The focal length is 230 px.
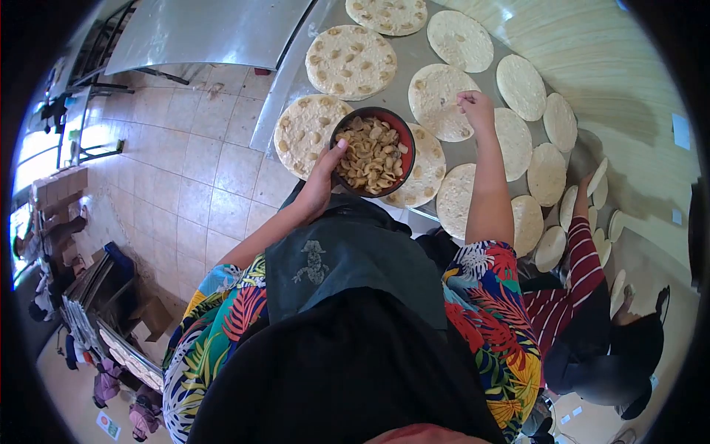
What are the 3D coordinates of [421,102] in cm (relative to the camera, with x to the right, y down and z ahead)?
(14.2, -30.0, 44.7)

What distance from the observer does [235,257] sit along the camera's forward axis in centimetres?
30.9

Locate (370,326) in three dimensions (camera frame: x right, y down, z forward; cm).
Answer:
(0.9, 7.6, 17.6)

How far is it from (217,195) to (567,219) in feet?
6.07

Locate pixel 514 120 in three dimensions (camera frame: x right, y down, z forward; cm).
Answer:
(42.8, -31.3, 46.3)

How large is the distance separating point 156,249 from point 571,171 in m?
2.61

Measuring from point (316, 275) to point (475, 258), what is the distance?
23.8 centimetres

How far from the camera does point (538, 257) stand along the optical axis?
685 mm

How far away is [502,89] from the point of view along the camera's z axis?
431 mm

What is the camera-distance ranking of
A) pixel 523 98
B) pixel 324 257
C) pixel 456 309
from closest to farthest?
pixel 456 309 < pixel 324 257 < pixel 523 98

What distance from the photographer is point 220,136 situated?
3.637 ft

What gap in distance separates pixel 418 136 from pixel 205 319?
519 millimetres

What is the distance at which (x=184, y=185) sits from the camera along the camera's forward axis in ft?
3.85

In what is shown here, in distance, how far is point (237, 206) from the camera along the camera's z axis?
1.26m

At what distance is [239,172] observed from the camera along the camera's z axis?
1198mm

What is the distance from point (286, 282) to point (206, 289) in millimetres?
156

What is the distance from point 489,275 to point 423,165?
0.32m

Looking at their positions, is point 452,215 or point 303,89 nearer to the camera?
point 303,89

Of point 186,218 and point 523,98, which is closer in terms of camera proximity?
point 523,98

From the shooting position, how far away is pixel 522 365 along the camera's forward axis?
0.14 metres

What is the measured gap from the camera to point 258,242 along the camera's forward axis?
31.7 cm

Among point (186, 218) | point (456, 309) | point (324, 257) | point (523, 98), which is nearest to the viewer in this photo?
point (456, 309)
